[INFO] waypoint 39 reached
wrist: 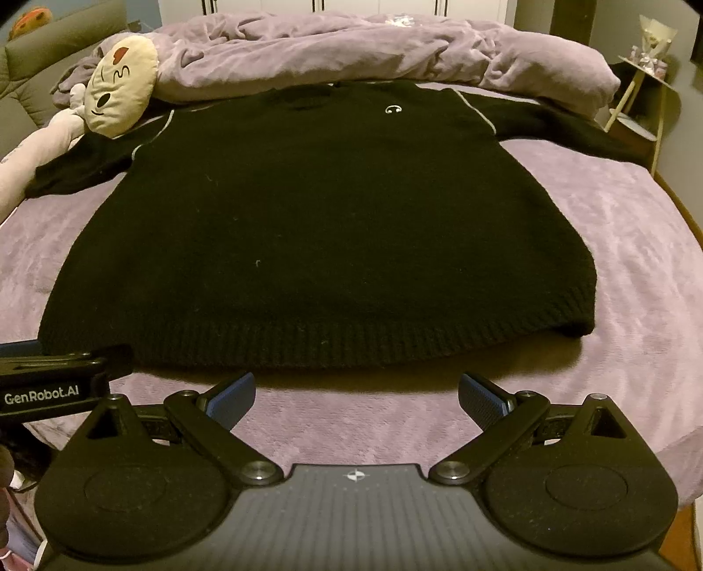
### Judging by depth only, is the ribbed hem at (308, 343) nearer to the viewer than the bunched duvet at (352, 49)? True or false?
True

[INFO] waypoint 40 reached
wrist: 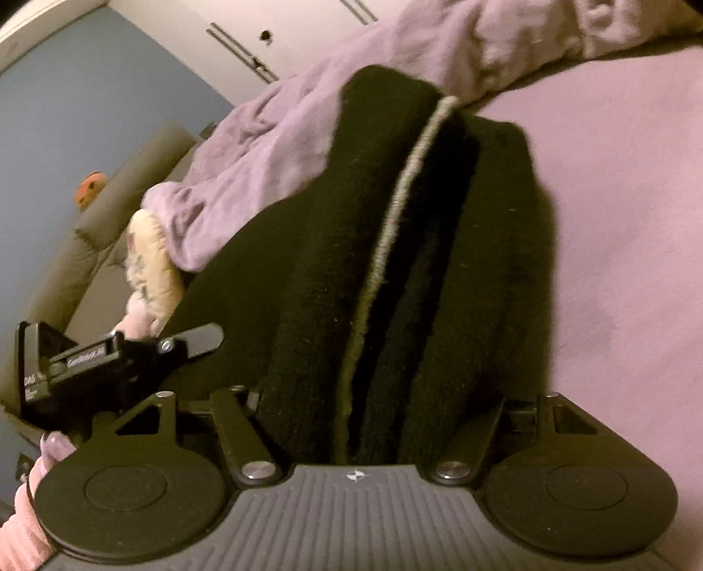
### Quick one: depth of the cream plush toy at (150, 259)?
Approximately 615 mm

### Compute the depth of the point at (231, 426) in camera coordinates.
Approximately 72 mm

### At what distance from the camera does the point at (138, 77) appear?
Approximately 1491 mm

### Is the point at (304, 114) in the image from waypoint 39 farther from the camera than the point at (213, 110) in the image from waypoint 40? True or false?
False

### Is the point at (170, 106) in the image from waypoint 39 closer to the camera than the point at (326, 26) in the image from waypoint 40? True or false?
True

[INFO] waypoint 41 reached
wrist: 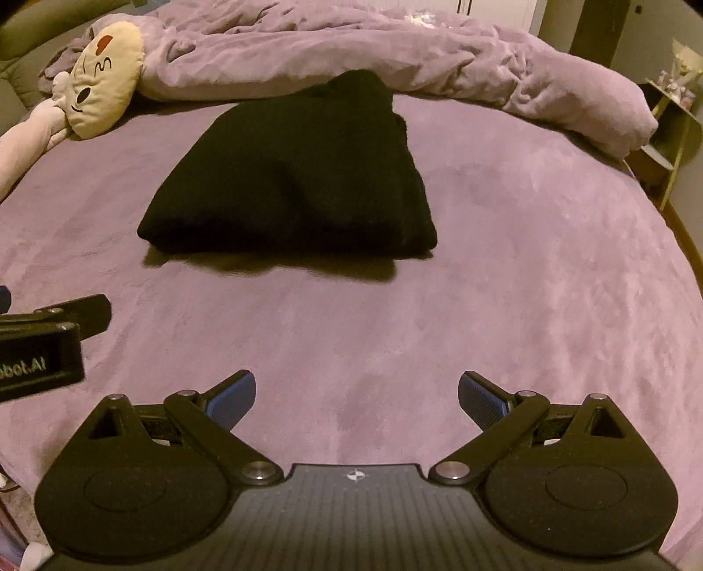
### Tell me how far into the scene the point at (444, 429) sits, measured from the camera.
Approximately 220 mm

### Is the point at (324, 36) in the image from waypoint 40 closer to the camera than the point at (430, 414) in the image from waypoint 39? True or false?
False

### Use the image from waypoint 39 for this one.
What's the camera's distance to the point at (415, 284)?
Approximately 252 mm

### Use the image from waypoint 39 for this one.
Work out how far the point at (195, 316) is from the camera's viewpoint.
Approximately 244 mm

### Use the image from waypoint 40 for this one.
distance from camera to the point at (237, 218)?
Approximately 463 mm

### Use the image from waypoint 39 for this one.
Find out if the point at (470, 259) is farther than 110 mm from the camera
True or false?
True

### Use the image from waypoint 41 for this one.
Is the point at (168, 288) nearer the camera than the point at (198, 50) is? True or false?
True

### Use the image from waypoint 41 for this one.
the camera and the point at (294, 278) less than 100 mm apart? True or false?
False

